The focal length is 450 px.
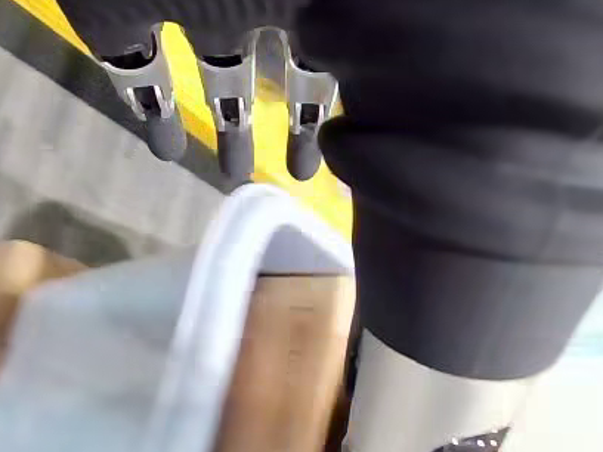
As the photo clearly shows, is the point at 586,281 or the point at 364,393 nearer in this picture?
the point at 586,281

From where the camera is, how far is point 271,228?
0.272 metres

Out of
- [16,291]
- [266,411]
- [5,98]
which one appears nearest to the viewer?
[266,411]

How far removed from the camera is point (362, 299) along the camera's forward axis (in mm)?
80

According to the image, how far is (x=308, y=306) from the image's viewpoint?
0.773 feet

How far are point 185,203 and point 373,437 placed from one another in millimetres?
843

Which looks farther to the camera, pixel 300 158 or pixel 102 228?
pixel 102 228

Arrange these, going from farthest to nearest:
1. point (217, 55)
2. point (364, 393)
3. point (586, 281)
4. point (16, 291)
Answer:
point (16, 291)
point (217, 55)
point (364, 393)
point (586, 281)

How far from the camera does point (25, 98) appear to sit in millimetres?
663

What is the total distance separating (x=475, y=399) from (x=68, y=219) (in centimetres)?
74.1

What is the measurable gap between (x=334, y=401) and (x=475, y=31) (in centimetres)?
19.9

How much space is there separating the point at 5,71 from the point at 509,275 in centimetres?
76.0

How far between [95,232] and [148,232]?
99mm

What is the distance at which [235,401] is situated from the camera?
237mm

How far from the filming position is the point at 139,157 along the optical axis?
2.659 feet

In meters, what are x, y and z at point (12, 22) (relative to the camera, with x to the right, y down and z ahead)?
(-0.403, -0.283, 0.652)

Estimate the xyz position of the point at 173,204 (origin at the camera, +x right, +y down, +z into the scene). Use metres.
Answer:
(-0.245, -0.040, 0.870)

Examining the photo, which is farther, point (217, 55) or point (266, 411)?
point (266, 411)

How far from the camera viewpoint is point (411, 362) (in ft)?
0.240

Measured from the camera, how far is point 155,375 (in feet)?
0.810

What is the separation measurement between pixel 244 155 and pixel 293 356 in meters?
0.109

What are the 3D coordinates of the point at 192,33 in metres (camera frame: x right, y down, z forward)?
(-0.024, -0.042, 0.099)

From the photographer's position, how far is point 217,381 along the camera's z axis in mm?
234
